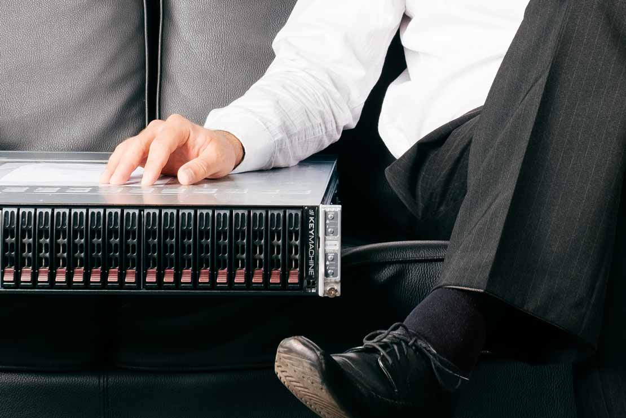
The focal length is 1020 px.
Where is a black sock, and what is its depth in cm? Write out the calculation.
Pixel: (453, 325)
Edges: (426, 297), (480, 351)
Span in pixels = √((480 − 426)² + (351 − 297)²) = 76 px
Physical span ≈ 8.5 cm
Depth = focal length × physical span / span in pixels = 1020 × 8.5 / 76 = 114.1 cm
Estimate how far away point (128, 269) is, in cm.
118.9
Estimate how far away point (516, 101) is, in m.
1.156
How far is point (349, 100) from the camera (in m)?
1.626
